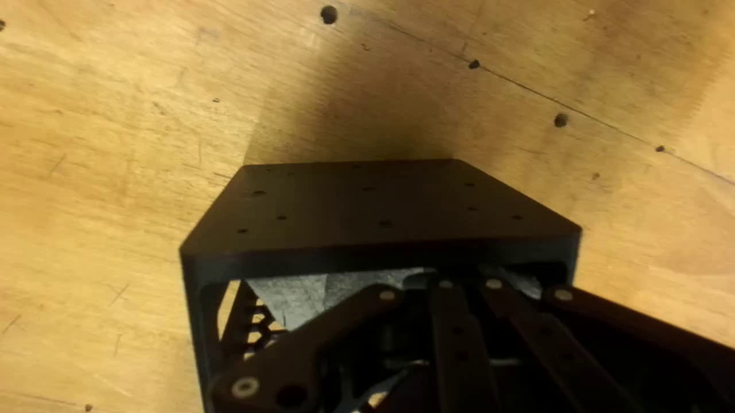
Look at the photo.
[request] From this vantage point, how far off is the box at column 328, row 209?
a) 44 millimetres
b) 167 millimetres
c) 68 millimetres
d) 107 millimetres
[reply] b
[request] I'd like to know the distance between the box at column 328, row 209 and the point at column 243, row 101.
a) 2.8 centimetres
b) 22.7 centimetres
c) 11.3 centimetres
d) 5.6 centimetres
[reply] c
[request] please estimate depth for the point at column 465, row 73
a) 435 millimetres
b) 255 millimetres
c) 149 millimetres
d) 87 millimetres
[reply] b
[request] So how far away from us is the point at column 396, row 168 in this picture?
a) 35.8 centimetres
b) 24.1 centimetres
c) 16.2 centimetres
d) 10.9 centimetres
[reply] b
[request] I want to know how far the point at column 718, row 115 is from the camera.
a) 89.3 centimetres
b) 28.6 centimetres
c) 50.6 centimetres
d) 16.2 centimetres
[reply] b
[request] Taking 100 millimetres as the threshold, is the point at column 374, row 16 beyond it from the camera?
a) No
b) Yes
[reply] b
